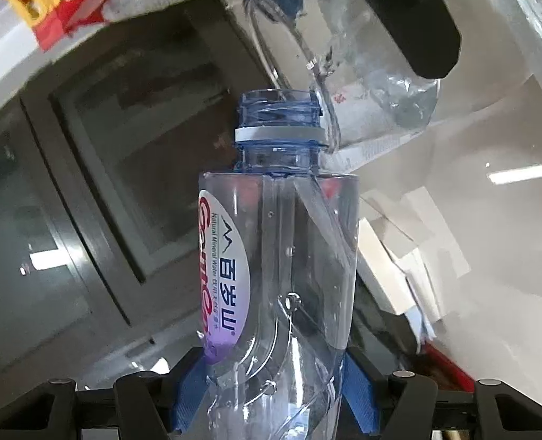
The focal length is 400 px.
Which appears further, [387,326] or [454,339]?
[387,326]

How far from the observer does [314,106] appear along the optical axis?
12.5 centimetres

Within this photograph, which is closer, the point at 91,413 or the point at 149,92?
the point at 91,413

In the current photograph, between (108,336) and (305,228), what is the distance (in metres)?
0.878

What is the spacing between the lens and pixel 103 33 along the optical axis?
2.816ft

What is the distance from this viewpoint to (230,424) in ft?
0.418

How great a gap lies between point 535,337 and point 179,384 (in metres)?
0.336

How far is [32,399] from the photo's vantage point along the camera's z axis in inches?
3.08

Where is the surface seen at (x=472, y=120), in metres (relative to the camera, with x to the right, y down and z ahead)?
(0.141, -0.073, 0.249)

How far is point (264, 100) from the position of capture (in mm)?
125

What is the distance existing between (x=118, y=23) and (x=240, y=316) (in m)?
0.979

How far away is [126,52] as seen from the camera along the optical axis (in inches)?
34.38

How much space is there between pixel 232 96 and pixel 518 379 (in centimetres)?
77.6

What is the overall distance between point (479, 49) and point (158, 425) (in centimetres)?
14.2

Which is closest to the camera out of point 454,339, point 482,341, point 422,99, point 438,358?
point 422,99

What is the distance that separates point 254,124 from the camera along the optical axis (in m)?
0.127

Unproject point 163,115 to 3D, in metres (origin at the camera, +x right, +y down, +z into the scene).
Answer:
(-0.244, -0.243, 0.870)

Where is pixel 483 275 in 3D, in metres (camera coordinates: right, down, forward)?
(0.217, 0.052, 0.364)

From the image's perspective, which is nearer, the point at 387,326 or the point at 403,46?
the point at 403,46

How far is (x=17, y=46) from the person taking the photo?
0.779 m

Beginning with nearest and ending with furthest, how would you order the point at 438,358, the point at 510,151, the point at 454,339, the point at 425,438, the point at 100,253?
the point at 425,438, the point at 510,151, the point at 454,339, the point at 438,358, the point at 100,253

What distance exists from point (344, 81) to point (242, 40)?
836 millimetres

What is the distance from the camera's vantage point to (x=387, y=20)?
0.283ft
